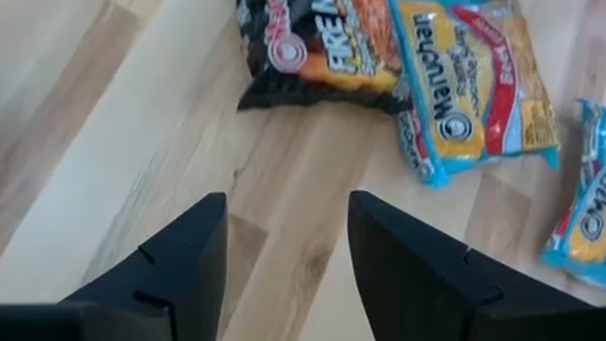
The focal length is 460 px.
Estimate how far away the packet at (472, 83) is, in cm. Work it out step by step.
Real size ≈ 9.1 cm
Endpoints: (411, 88), (539, 78)
Size in the image = sqrt((539 - 411)^2 + (88 - 78)^2) = 128 px
Depth = focal length * real size / size in the image = 460 * 9.1 / 128 = 32.7 cm
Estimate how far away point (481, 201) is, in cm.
34.0
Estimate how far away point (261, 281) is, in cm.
28.4
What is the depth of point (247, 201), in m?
0.294
